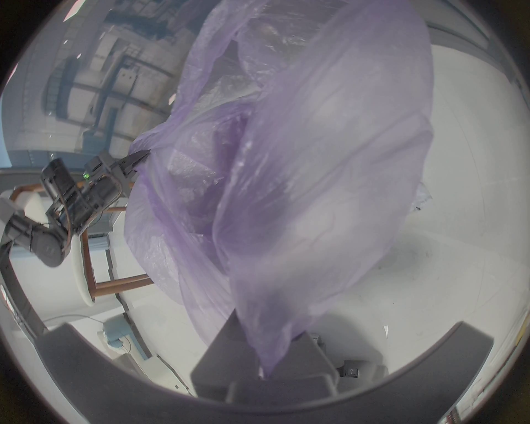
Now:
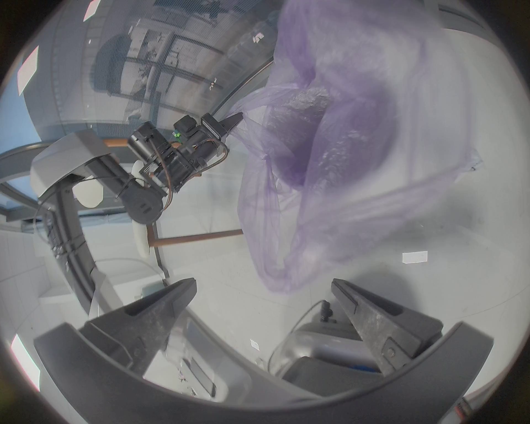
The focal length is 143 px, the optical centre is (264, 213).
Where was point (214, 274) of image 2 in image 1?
[169, 311]
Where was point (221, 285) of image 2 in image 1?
[177, 321]
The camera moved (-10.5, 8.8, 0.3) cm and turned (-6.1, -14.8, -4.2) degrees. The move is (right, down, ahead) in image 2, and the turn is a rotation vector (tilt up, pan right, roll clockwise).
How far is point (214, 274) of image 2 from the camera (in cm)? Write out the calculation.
Match in image 1: (169, 311)
Lens distortion: too large to triangulate
Depth ≈ 87.6 cm
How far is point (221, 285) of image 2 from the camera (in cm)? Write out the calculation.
Match in image 1: (177, 321)
Lens distortion: too large to triangulate
Depth ≈ 82.8 cm
